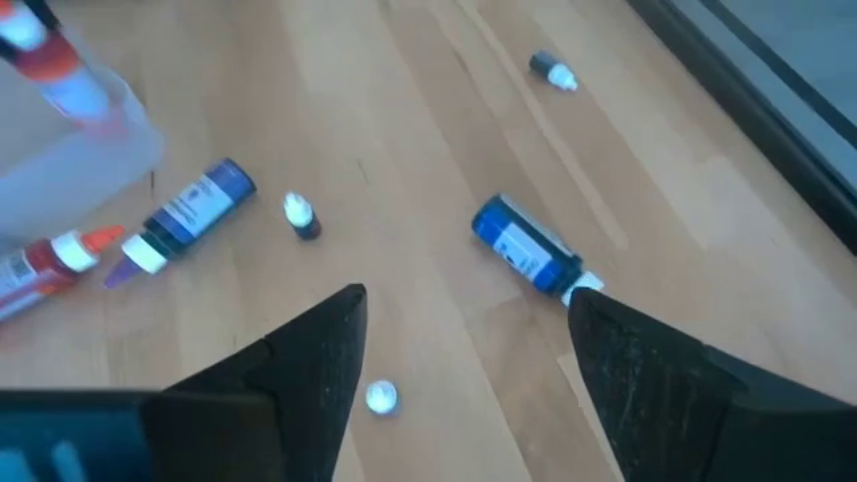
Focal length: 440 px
Based on the photo, which is closer to the gripper's fingertips: the blue bottle located at (530, 248) or the red bottle located at (43, 268)?
(A) the blue bottle
(B) the red bottle
A
Should the blue-purple bottle located at (209, 198) be moved right or left so that it lands in the horizontal middle of the photo?
(A) left
(B) right
B
gripper goes 4 inches forward, fingertips past the blue-purple bottle located at (209, 198)?
(A) No
(B) Yes
A
